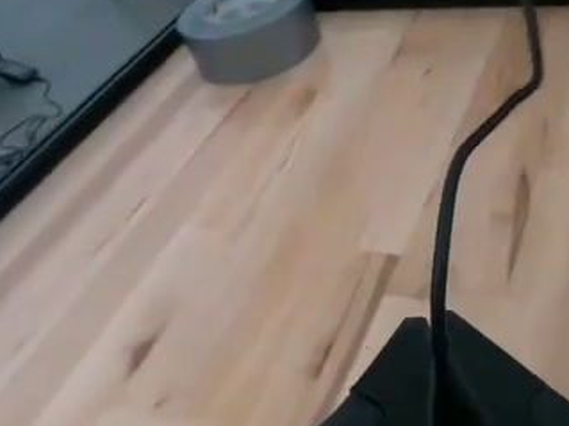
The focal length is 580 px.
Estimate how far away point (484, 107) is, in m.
0.456
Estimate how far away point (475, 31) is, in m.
0.536
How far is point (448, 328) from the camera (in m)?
0.098
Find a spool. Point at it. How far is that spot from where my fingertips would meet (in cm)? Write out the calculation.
Where the fingertips would meet: pixel (423, 345), depth ≈ 11.0 cm
Spool: pixel (245, 25), depth ≈ 53.7 cm
Ahead = object depth − fingertip depth = 53.7 − 11.0 = 42.7 cm
Right of the fingertips ≈ -12.6 cm
Down from the fingertips ≈ -22.2 cm
Total distance = √(ahead² + right² + down²) = √(42.7² + (-12.6)² + (-22.2)²) = 49.7 cm
